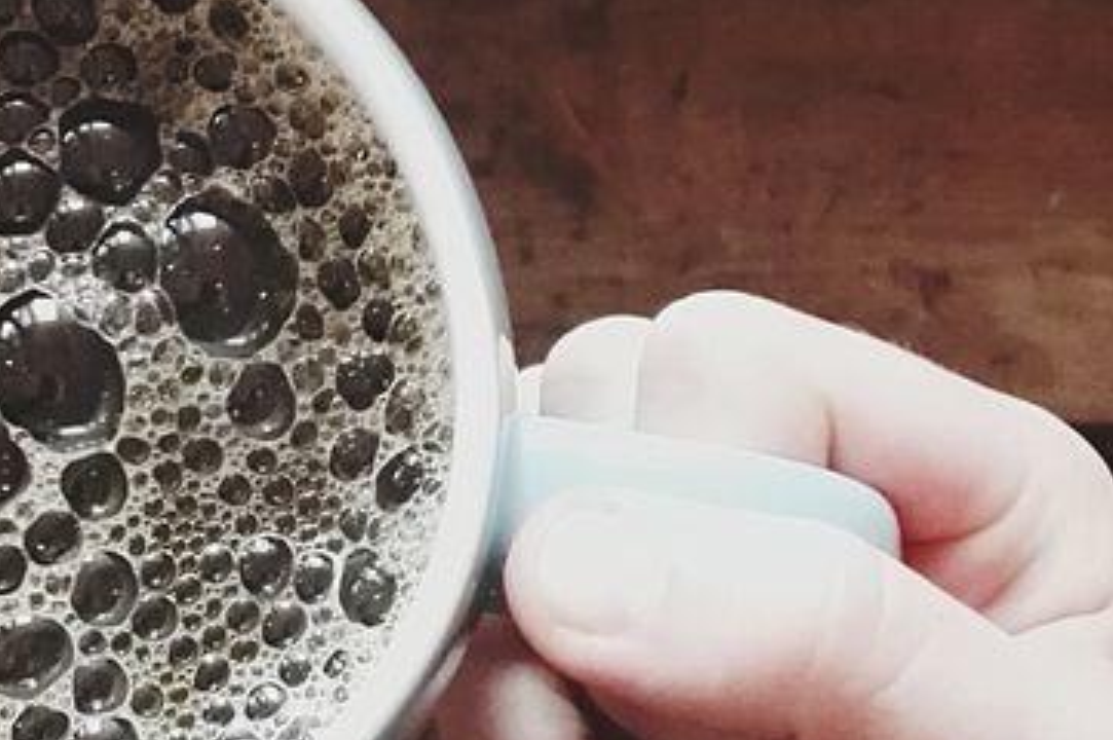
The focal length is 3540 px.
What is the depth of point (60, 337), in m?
0.32
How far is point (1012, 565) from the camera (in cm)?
31.3
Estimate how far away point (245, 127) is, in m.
0.30
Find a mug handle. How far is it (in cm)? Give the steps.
Location: (670, 479)
Endpoints: (501, 467), (889, 507)
Size in the image = sqrt((889 - 501)^2 + (507 - 467)^2) = 390 px
Actual size ≈ 3.0 cm
Depth = focal length * actual size / size in the image = 3540 * 3.0 / 390 = 27.2 cm
